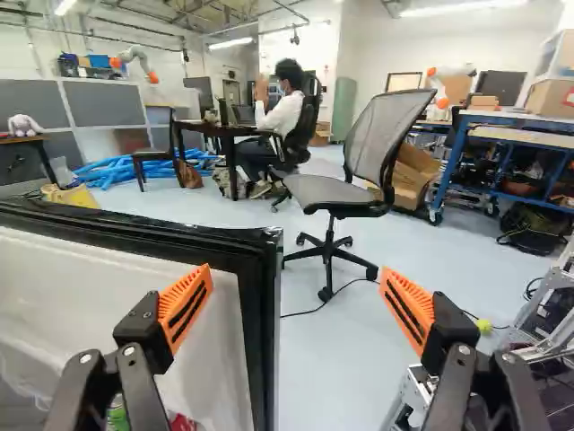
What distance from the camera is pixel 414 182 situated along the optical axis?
7.149ft

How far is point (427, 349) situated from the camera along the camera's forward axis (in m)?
0.12

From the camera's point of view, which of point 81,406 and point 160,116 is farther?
point 160,116

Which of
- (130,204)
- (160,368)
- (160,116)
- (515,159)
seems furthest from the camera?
(160,116)

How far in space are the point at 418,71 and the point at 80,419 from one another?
7.76 m

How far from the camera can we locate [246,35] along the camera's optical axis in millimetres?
6490

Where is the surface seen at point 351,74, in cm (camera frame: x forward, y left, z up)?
(622.4, -160.6, 446.6)

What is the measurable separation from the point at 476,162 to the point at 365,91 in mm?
5653

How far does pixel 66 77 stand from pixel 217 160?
1.96 m

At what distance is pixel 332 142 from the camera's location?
6.81 metres

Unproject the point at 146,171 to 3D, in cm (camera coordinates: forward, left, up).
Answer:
(299.5, 212.3, 77.5)

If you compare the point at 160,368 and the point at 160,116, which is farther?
the point at 160,116

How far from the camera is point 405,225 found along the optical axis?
2038mm

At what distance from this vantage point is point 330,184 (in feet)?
4.13

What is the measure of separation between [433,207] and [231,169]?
2.06m

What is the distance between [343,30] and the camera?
539.7cm

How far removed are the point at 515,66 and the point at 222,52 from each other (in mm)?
8239

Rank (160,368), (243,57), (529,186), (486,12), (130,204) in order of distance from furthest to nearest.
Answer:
(243,57) → (486,12) → (130,204) → (529,186) → (160,368)

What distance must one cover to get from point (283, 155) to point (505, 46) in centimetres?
667.9

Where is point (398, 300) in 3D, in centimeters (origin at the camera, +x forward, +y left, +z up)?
(15.0, -7.2, -5.3)

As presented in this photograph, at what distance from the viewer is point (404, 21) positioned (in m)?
5.36

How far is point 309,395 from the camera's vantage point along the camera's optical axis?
2.542 feet

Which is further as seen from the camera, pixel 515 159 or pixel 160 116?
pixel 160 116
